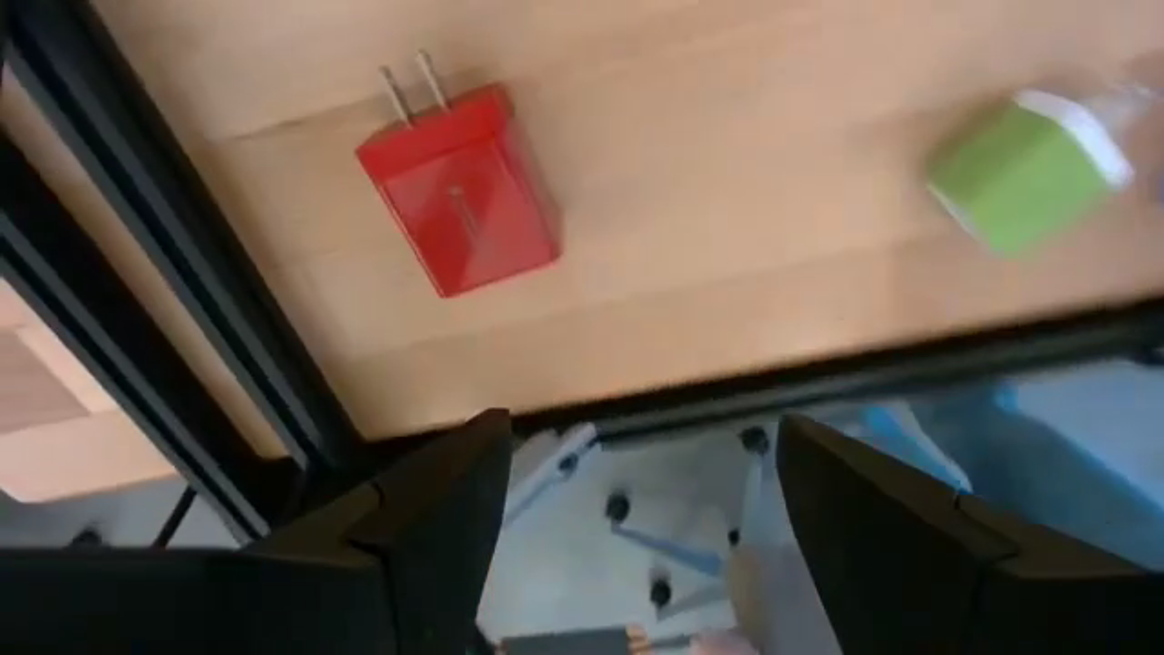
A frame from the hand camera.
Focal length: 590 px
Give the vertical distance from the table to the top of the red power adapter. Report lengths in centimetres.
2.2
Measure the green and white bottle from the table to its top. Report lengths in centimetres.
3.4
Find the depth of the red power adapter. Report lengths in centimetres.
18.3
